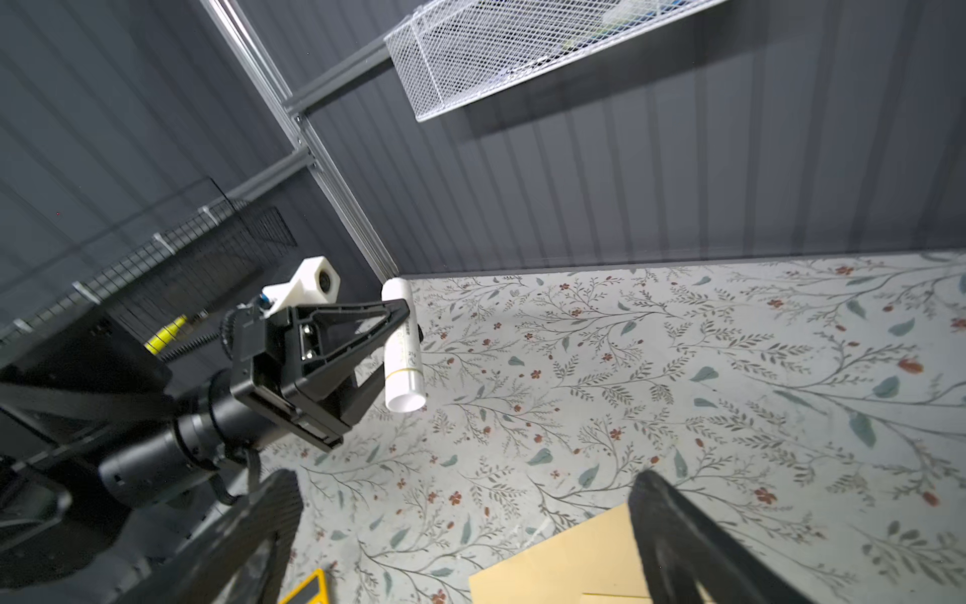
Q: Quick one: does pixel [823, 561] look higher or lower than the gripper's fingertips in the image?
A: In the image, pixel [823, 561] appears lower than the gripper's fingertips.
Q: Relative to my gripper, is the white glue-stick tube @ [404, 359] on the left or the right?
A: Hmm, left.
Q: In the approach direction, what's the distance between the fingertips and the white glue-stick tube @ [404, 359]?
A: That'd be 11.5 centimetres.
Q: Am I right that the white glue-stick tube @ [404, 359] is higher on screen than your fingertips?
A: Yes.
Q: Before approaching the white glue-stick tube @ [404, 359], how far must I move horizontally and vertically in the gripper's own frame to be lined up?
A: It's 3.7 centimetres left and 4.5 centimetres down.
